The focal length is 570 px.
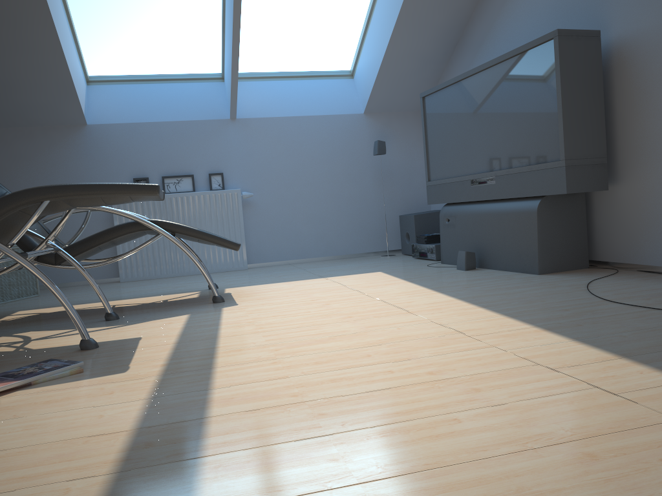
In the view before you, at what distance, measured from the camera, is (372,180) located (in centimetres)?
607

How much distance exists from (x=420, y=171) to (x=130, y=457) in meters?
5.29

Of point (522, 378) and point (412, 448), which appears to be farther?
point (522, 378)

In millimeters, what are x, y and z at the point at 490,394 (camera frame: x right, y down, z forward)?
(408, 377, 1468)

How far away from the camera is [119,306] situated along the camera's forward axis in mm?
3733

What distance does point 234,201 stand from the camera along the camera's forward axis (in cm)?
561

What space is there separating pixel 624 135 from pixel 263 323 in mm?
2421

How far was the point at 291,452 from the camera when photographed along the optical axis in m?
1.21

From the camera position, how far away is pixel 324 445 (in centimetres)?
124

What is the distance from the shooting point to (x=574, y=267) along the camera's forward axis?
369cm

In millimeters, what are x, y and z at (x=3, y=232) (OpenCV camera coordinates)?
(-1469, -71, 2572)

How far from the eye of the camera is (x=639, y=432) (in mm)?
1172

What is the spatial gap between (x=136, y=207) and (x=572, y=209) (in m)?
3.79

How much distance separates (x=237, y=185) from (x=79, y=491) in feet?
15.7

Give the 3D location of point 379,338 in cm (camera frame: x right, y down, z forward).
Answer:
(19, 35, 220)

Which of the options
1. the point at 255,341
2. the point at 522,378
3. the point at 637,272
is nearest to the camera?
the point at 522,378

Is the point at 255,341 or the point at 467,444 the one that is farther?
the point at 255,341

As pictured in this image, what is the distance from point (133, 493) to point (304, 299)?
7.59 ft

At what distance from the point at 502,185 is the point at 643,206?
90cm

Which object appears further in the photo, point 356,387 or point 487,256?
point 487,256

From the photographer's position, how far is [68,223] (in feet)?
17.6

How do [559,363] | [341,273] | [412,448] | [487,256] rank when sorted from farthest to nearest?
[341,273] > [487,256] > [559,363] > [412,448]

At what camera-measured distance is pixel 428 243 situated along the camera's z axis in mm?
5145
